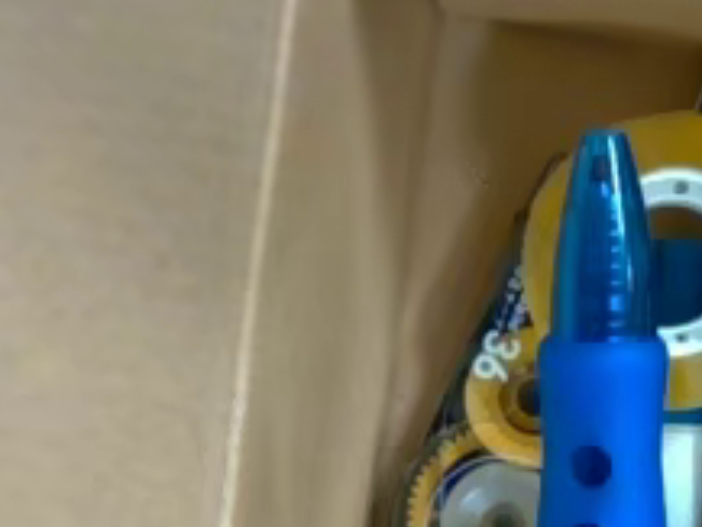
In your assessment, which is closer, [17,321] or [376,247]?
[17,321]

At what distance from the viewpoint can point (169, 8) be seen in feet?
0.460

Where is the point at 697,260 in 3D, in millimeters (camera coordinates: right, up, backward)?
(65, 1, -192)

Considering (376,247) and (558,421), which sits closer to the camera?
(558,421)

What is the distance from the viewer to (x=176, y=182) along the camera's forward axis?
0.139 m

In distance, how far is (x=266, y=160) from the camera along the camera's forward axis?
135mm

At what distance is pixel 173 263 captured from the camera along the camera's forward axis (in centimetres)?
13.9

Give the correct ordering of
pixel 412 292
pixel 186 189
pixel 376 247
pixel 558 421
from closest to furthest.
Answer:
pixel 558 421, pixel 186 189, pixel 376 247, pixel 412 292

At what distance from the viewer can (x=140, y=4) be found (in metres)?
0.142

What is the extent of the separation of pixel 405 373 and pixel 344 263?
0.188 feet

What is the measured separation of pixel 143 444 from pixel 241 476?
13 millimetres

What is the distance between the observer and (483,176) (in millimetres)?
226

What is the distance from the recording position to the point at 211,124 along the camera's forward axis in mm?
137

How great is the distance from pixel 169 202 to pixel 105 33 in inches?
0.89

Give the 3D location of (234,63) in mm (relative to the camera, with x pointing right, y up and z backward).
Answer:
(-13, 24, -137)

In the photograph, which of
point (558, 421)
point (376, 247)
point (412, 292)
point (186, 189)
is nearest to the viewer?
point (558, 421)

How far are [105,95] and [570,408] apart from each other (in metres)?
0.083

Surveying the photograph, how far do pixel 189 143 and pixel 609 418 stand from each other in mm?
75

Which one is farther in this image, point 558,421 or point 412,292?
point 412,292

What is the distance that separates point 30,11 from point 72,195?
24 millimetres

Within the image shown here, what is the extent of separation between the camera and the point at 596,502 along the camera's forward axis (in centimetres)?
8.0

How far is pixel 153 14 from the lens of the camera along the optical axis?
0.463ft

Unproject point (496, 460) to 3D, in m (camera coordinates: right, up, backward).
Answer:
(0.029, -0.040, -0.212)
